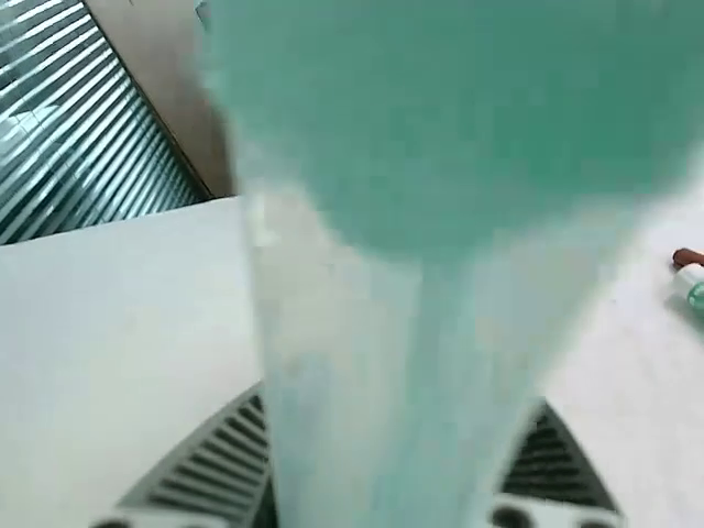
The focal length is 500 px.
Q1. the point at (675, 476) further from lens than the point at (663, 325)
(Y/N)
A1. N

Q2. Work out how far the point at (677, 375) is from the camera's viewpoint. Round it.
A2. About 9 inches from the camera.

Q3. Range to the point at (201, 409)? Round it.
A3. Roughly 11 inches.

Q4. Estimate the distance between the camera and the point at (200, 325). Round it.
A4. The camera is 13 inches from the point at (200, 325).

Q5. Can you tell how far the point at (59, 442) is from the camera? Round it.
A5. It's 11 inches away.

Q6. what depth is the point at (217, 255) at
Round it.
A6. Around 15 inches.

